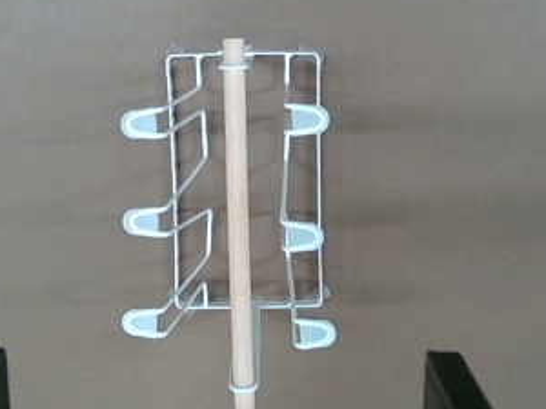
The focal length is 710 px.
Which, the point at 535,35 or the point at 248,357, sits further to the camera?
the point at 535,35

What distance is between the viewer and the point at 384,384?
0.68 m

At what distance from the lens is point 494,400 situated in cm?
68.0

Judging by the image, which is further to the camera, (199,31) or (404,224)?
(404,224)

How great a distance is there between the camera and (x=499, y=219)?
638mm

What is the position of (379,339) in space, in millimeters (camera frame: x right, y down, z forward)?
(97, 122, 665)

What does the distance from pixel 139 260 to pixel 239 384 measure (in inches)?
8.13

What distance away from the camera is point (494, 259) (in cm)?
64.7

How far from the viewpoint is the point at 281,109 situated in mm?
612

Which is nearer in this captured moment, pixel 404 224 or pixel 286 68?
pixel 286 68

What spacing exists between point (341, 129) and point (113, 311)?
0.873ft

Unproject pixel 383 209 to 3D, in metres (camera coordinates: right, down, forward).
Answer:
(0.098, 0.004, 0.636)

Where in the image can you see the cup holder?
(228, 222)

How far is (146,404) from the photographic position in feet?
2.23

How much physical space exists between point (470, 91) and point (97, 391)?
438mm

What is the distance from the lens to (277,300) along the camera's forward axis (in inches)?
25.76

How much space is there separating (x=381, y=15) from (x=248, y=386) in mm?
322

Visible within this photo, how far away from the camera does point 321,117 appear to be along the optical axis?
0.46 m
